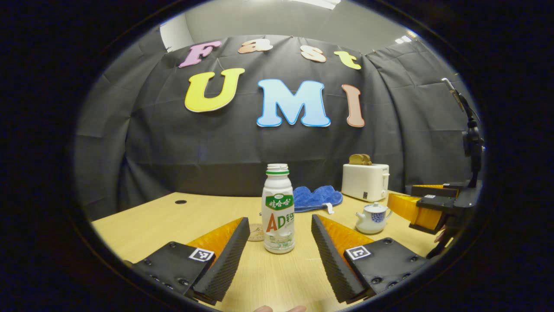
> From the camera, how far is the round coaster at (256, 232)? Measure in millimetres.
303 mm.
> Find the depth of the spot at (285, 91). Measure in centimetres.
64.3 cm.
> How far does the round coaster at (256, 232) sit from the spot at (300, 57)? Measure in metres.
1.032 m.
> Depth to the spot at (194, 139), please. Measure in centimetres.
61.9 cm.
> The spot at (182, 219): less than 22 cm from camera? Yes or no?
No.
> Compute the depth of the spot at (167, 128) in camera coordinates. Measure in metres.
0.603 m.
